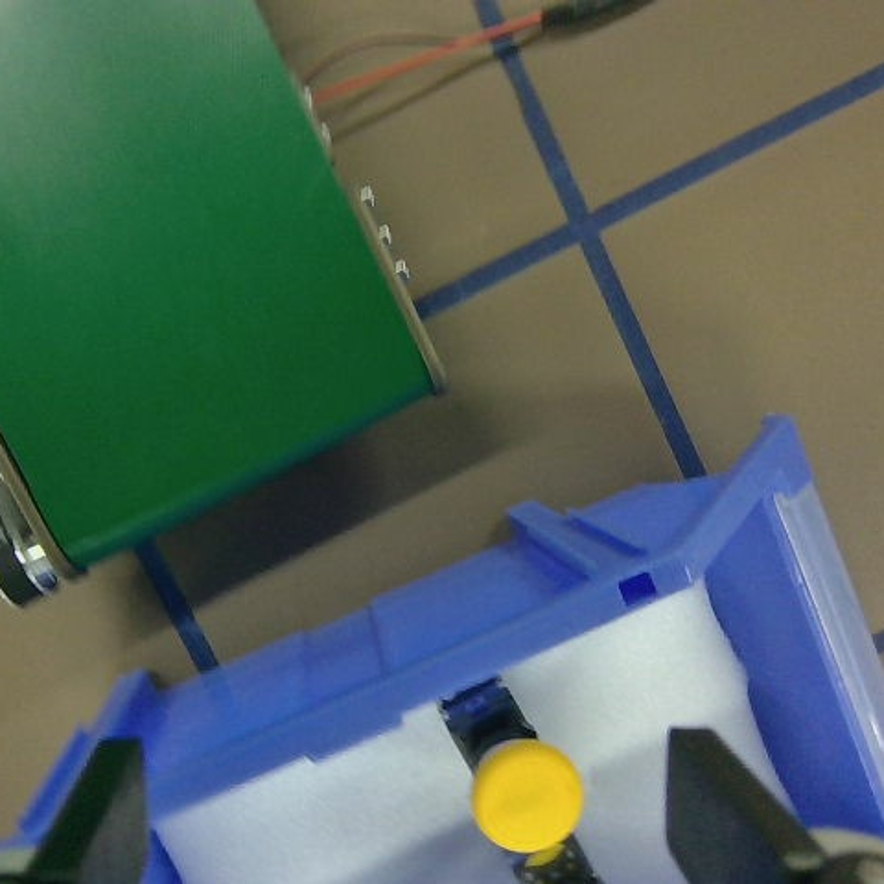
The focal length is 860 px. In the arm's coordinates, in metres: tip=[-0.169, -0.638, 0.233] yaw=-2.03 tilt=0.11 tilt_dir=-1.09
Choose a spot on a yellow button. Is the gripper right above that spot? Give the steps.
Yellow button: pixel (527, 787)
Going straight down, the gripper lands at: (336, 564)
Gap right in the image ~ 0.060 m
Gap up in the image ~ -0.065 m
Image right, in the arm's axes = (cos(yaw), sin(yaw)) = (cos(-2.03), sin(-2.03)) = (-0.443, -0.896)
Image up, in the arm's axes = (-sin(yaw), cos(yaw)) = (0.896, -0.443)
Move = gap right * image right + gap up * image up = 0.060 * (-0.443, -0.896) + (-0.065) * (0.896, -0.443) = (-0.085, -0.025) m
Goal = tip + move = (-0.169, -0.638) + (-0.085, -0.025) = (-0.254, -0.663) m
Distance to move = sqrt((-0.085)**2 + (-0.025)**2) = 0.089 m
Lined up (within 0.02 m)? 0.089 >= 0.02, so no
